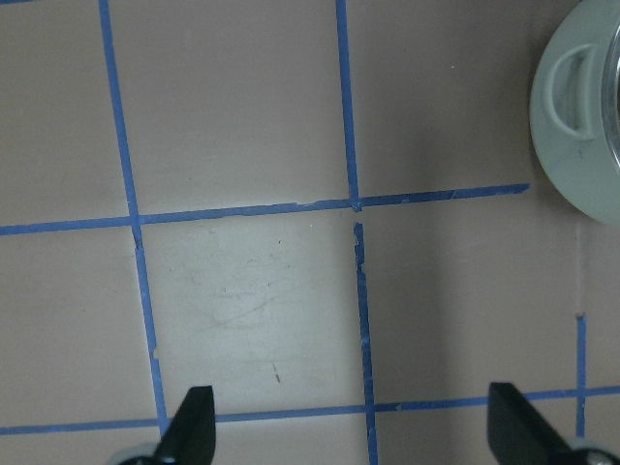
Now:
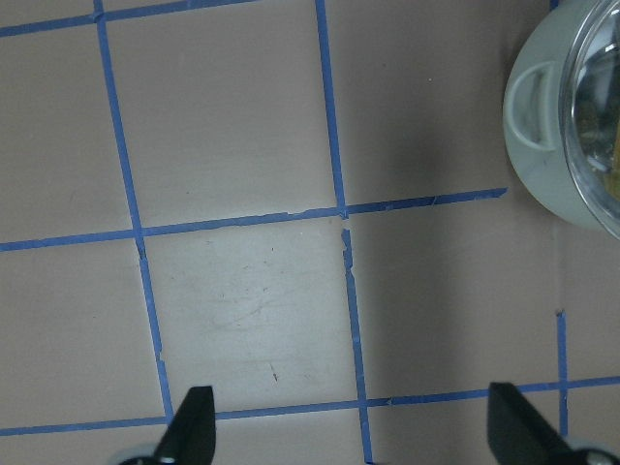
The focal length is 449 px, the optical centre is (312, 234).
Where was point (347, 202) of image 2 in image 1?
[361, 194]
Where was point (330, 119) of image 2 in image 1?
[346, 104]
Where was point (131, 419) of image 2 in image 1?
[121, 421]
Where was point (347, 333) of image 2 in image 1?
[356, 334]
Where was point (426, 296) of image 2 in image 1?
[441, 296]
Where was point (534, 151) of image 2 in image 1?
[569, 140]
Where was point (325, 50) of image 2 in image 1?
[343, 31]
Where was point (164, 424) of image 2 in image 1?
[156, 427]
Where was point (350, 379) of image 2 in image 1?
[357, 382]
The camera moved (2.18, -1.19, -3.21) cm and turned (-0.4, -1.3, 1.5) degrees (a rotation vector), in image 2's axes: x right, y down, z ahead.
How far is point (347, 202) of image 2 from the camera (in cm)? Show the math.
Same point in image 1: (361, 194)
Lens distortion: small
With the camera's turn undone = (361, 194) rotated by (0.4, 1.3, -1.5) degrees = (370, 189)
Shift in x = 370 - 347 = 23 px
Pixels from centre = 370 - 312 = 58 px
Depth = (focal length * move right - pixels from centre * move ahead) / shift = (449 * 2.18 - 58 * (-3.21)) / 23 = (978.82 - (-186.18)) / 23 = 1165 / 23 = 50.7 cm
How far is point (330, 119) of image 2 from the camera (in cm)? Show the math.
Same point in image 1: (346, 104)
Lens distortion: small
With the camera's turn undone = (346, 104) rotated by (0.4, 1.3, -1.5) degrees = (353, 99)
Shift in x = 353 - 330 = 23 px
Pixels from centre = 353 - 312 = 41 px
Depth = (focal length * move right - pixels from centre * move ahead) / shift = (449 * 2.18 - 41 * (-3.21)) / 23 = (978.82 - (-131.61)) / 23 = 1110.43 / 23 = 48.3 cm
